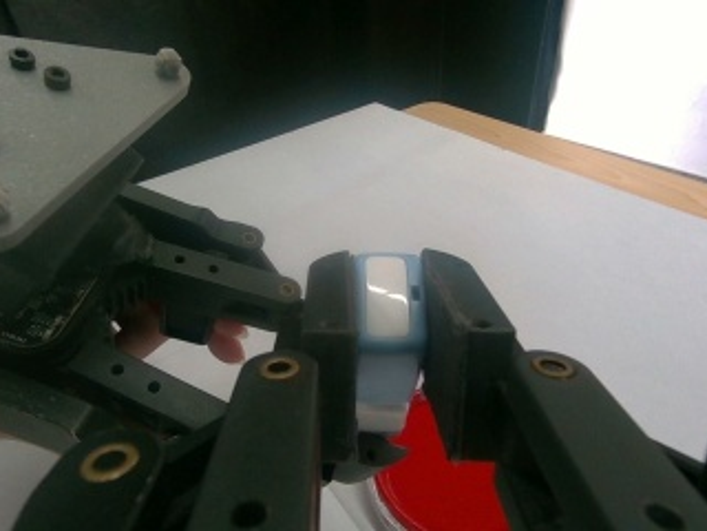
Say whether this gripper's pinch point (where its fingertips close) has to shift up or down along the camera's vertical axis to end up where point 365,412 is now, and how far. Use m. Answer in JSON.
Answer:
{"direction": "down", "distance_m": 0.026}

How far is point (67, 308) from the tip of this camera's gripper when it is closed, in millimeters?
80

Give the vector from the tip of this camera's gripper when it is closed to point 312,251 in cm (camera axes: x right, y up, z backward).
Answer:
(-3.7, 1.7, -24.5)

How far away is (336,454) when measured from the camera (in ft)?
0.26

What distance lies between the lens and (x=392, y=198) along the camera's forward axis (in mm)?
409

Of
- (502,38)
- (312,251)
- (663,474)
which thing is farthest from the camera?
(502,38)

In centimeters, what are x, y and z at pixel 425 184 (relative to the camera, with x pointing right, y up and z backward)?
(6.3, 7.1, -42.4)

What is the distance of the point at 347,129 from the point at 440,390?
1.581ft

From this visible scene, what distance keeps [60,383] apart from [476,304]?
0.10 meters

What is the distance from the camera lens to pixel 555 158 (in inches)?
18.83

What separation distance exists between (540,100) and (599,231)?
3.932 ft

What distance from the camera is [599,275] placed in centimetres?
31.2

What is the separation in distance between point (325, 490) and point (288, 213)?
24.2 centimetres

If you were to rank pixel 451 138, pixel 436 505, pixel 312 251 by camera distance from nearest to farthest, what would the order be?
pixel 436 505 < pixel 312 251 < pixel 451 138

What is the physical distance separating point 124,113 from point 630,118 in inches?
66.60

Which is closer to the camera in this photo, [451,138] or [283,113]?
[451,138]

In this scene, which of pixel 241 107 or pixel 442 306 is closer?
pixel 442 306

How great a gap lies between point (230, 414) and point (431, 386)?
4.2 cm

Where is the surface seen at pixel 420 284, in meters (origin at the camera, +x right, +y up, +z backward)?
(0.013, -0.004, -0.096)

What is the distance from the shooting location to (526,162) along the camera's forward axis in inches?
17.45

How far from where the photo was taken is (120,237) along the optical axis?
139 mm

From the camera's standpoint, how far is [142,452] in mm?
57

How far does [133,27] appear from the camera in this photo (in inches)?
38.74

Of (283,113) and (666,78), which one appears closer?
(283,113)

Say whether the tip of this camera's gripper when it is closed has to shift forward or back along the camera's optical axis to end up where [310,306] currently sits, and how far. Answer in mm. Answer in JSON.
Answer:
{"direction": "back", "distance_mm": 30}

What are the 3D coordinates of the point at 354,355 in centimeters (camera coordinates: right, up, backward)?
(0.0, -1.4, -7.6)

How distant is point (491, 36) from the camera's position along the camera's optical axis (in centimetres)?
126.8
